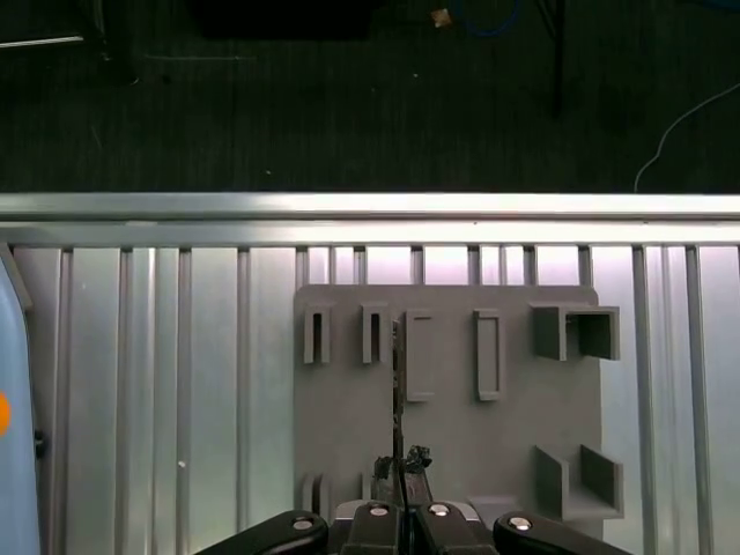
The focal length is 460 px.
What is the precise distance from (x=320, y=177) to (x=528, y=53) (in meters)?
0.614

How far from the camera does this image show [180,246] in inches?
12.16

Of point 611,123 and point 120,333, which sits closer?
point 120,333

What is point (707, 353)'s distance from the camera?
12.60 inches

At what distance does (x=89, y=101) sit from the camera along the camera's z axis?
43.68 inches

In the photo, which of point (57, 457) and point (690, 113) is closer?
point (57, 457)

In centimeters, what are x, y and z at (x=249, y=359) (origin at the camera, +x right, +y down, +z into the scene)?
(-8.0, 5.0, 30.6)

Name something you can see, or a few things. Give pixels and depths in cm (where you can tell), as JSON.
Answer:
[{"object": "grey holder block", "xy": [451, 452], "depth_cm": 30.3}, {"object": "ram", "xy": [396, 383]}]

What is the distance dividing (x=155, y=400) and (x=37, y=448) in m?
0.069

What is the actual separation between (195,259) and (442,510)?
0.807ft

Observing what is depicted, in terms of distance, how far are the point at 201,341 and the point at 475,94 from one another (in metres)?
1.043

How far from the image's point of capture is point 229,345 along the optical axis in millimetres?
306

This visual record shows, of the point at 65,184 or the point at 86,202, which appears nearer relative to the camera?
the point at 86,202

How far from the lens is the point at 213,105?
1113mm

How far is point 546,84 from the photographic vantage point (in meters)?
1.145

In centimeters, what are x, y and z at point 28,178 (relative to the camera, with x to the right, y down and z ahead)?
(-82.2, -25.4, 109.5)

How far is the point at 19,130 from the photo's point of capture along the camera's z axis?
3.611 ft

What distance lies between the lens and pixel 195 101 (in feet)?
3.650
